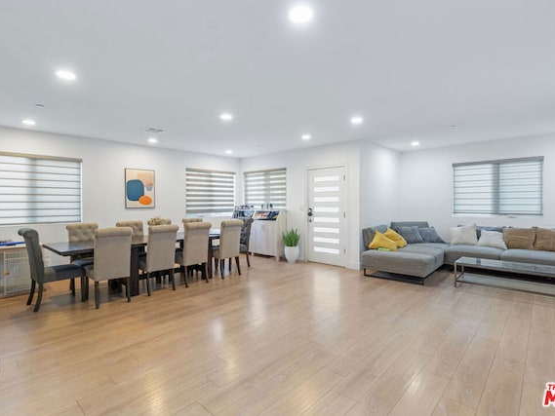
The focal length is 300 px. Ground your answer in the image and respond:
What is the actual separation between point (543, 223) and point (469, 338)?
3.95 metres

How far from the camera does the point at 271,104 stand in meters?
3.71

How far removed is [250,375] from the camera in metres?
2.25

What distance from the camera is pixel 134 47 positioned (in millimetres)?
2328

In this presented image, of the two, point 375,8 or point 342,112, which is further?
point 342,112

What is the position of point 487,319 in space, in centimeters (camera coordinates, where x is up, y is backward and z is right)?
(-121, -331, 229)

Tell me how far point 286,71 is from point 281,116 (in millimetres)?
1440

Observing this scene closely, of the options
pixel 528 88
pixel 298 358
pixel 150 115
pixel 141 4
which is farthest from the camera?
pixel 150 115

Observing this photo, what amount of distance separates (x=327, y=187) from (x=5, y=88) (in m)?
4.98

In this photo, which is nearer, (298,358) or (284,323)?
(298,358)

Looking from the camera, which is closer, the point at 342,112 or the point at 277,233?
the point at 342,112

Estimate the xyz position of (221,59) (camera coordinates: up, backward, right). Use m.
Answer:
(1.24, -2.54, -0.47)

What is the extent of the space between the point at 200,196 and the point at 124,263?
3443 millimetres

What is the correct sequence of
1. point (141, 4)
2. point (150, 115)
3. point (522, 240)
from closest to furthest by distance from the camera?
point (141, 4), point (150, 115), point (522, 240)

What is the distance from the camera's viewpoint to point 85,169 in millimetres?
5365

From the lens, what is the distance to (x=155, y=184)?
629 cm

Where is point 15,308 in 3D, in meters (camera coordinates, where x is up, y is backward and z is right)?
(-1.22, -3.69, -3.19)

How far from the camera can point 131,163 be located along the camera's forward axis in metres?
5.94

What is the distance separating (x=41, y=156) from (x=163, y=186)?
2.09 meters

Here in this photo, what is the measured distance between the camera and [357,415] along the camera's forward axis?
182cm

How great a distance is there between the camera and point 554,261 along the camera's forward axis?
4438mm

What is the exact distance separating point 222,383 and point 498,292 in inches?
160

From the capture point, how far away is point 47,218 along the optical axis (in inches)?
199
